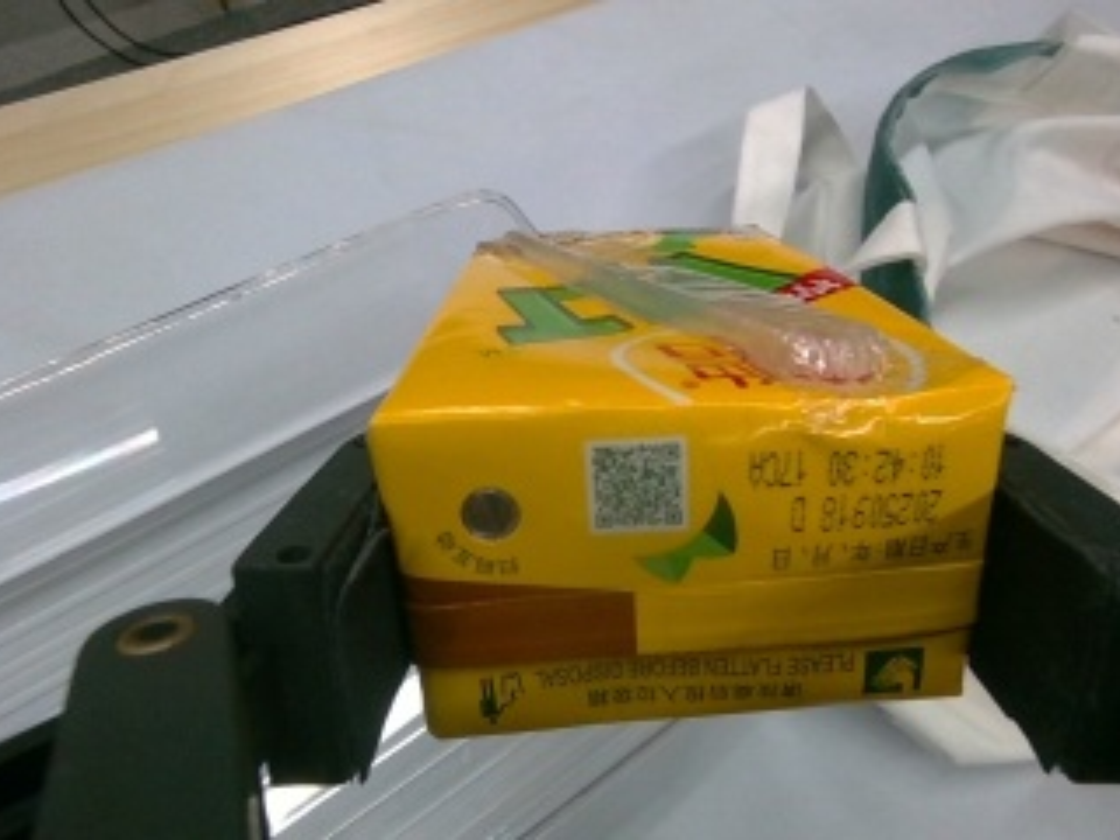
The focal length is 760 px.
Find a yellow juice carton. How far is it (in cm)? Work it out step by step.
Position in the image: (691, 526)
Opposite edges: (388, 497), (998, 446)
Size in pixels = sqrt((998 - 388)^2 + (497 - 446)^2) = 612 px
Real size ≈ 6.1 cm
Distance = focal length * real size / size in pixels = 760 * 6.1 / 612 = 7.6 cm
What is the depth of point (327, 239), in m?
0.315
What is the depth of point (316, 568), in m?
0.066
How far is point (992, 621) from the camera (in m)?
0.082
